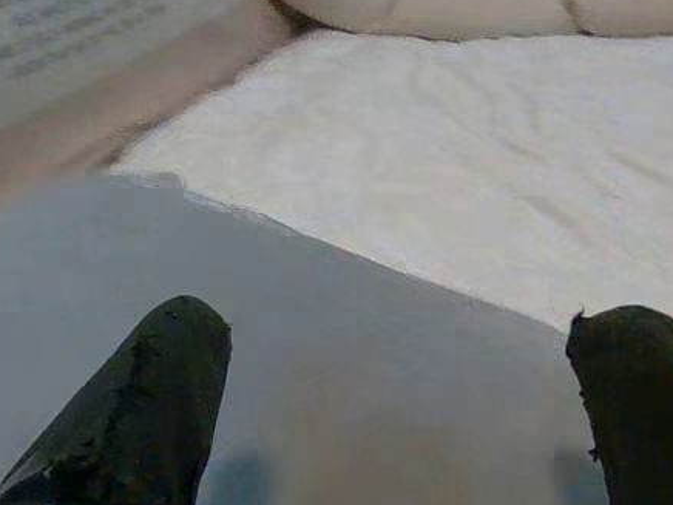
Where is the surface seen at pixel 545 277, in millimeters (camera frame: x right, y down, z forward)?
(150, 18, 444)

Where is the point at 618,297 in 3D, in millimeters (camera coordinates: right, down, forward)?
(192, 31, 417)

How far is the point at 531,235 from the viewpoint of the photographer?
19.28 inches

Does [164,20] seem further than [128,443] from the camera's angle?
Yes

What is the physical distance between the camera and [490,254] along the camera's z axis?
47.3 centimetres

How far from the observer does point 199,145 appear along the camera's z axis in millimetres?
694

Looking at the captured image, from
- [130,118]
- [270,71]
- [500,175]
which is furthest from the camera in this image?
[270,71]

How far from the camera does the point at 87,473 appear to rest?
0.199 ft

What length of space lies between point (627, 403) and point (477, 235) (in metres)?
0.421

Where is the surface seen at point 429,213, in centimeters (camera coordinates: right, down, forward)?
(7.9, -3.3, 53.2)

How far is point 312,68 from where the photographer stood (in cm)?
89.8

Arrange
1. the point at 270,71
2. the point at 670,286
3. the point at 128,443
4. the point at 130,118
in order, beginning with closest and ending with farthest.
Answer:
the point at 128,443
the point at 670,286
the point at 130,118
the point at 270,71

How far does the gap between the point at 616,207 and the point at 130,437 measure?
0.520 metres

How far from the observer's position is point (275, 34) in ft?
3.370

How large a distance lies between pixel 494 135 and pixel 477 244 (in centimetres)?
21.8

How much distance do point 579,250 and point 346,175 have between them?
234mm

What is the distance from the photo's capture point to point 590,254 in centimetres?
46.3

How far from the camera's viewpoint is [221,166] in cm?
64.5

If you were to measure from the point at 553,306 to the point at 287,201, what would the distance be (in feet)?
0.854

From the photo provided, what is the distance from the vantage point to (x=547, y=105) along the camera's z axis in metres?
0.713

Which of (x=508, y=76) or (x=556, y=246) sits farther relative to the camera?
(x=508, y=76)

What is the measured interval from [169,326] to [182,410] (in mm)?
14

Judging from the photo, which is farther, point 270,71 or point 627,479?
point 270,71
